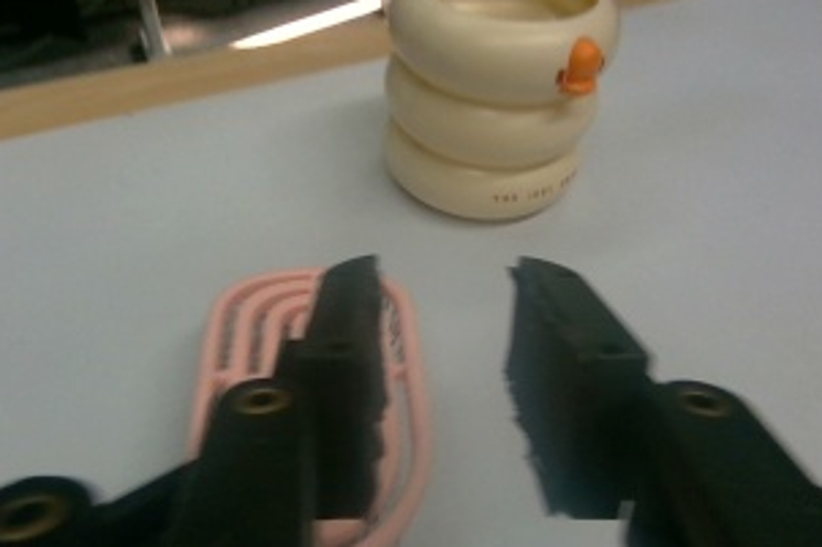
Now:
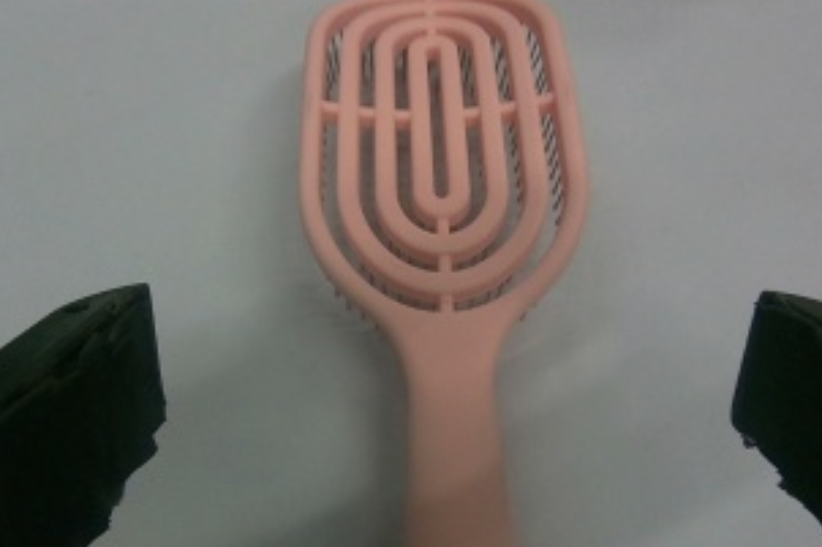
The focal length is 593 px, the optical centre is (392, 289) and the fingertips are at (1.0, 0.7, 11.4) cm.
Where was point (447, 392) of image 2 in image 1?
out of view
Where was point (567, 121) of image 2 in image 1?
[415, 385]
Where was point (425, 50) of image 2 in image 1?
[305, 322]
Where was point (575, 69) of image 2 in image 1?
[423, 340]
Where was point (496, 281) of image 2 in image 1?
[359, 526]
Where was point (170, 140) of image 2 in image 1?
[83, 387]
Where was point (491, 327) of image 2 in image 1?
out of view
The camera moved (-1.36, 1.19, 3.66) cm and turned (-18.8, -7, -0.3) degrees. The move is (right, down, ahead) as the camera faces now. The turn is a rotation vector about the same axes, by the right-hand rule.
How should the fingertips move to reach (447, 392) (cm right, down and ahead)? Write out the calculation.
Same point in image 1: out of view, so can't triangulate
Depth ≈ 13.5 cm
Right of the camera = (x - centre x) × depth / focal length = (447 - 392) × 13.5 / 593 = 1.3 cm
Down from the camera = (y - centre y) × depth / focal length = (392 - 289) × 13.5 / 593 = 2.3 cm
Offset = (right, down, depth) - fingertips = (1.3, 2.3, 13.5) - (1.0, 0.7, 11.4) = (0.3, 1.6, 2.1) cm
Between the fingers? no
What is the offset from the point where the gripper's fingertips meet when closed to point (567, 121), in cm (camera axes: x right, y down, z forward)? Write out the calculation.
Same point in image 1: (415, 385)
Lens distortion: small
Corrected for the turn = (415, 385) rotated by (18.8, 7, 0.3) degrees = (489, 189)
Parallax in x = 489 - 567 = -78 px
Pixels from centre = 489 - 392 = 97 px
Depth = (focal length × move right - pixels from centre × move ahead) / parallax = (593 × (-1.36) - 97 × 3.66) / (-78) = (-806.48 - 355.02) / (-78) = -1161.5 / (-78) = 14.9 cm
Right of the camera = (x - centre x) × depth / focal length = (567 - 392) × 14.9 / 593 = 4.4 cm
Down from the camera = (y - centre y) × depth / focal length = (121 - 289) × 14.9 / 593 = -4.2 cm
Offset = (right, down, depth) - fingertips = (4.4, -4.2, 14.9) - (1.0, 0.7, 11.4) = (3.4, -4.9, 3.5) cm
Between the fingers? no
